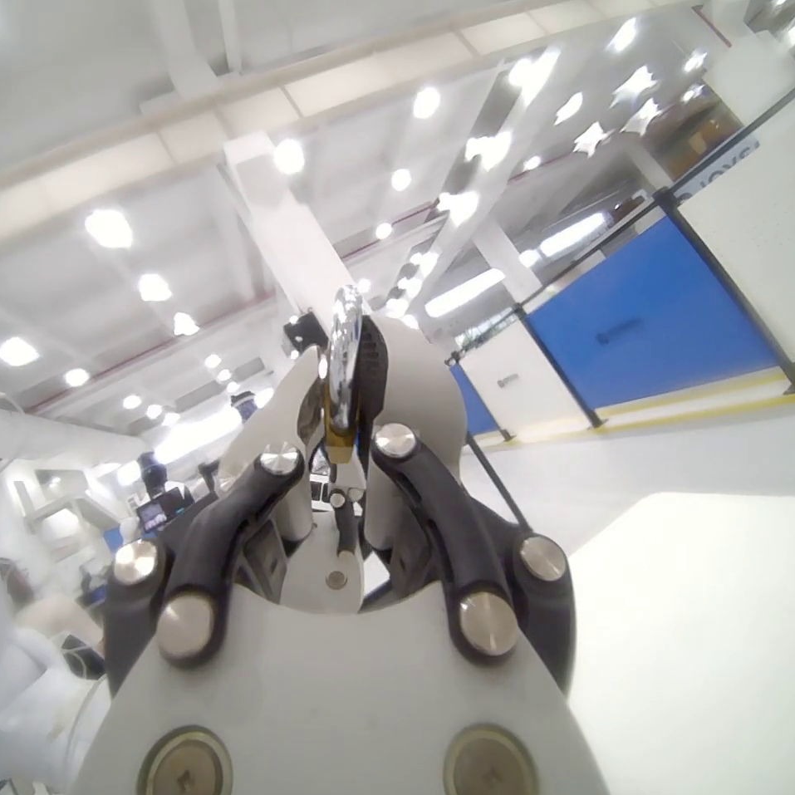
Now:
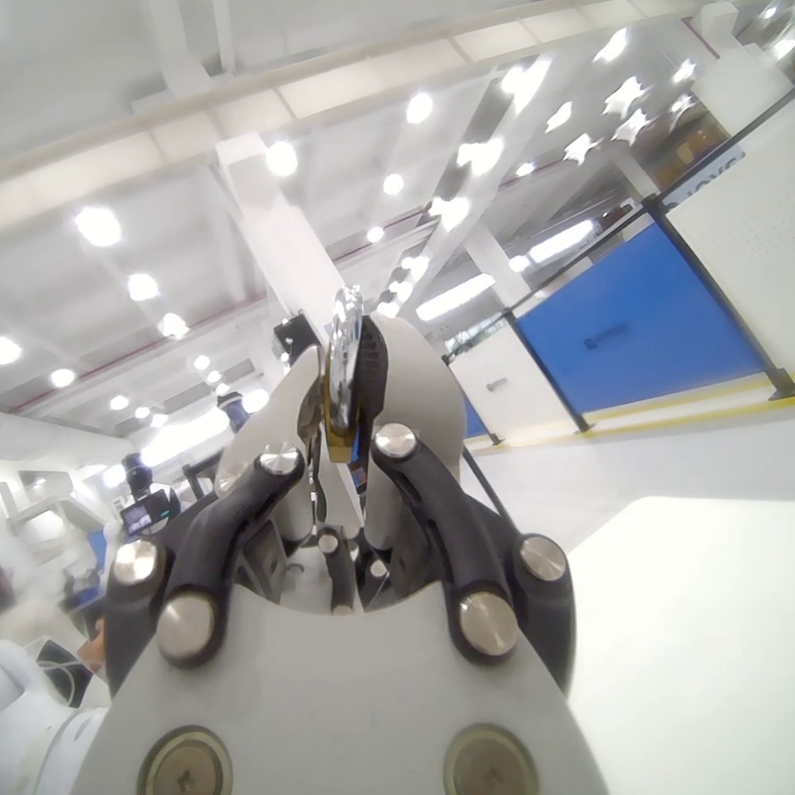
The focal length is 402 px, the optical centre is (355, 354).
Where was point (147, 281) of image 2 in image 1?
[157, 281]
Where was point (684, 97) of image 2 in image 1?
[696, 86]
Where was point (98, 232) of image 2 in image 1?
[108, 234]
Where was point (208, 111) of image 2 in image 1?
[216, 111]
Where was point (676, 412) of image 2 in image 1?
[689, 407]
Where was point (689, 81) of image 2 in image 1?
[700, 70]
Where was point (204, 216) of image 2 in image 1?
[213, 216]
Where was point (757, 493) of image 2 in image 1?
[771, 489]
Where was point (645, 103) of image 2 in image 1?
[656, 93]
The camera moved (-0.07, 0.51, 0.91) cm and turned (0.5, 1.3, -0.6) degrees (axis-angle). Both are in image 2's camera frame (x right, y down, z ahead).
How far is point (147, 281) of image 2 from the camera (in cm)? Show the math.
Same point in image 1: (157, 281)
Lens distortion: small
With the camera's turn undone = (157, 281) rotated by (-0.5, -1.3, 0.6) degrees = (147, 282)
Disparity in y = 282 - 281 = 1 px, too small to triangulate
Depth ~ 577.8 cm
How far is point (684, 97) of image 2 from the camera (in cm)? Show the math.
Same point in image 1: (696, 86)
Lens distortion: too large to triangulate
Depth ~ 686.3 cm
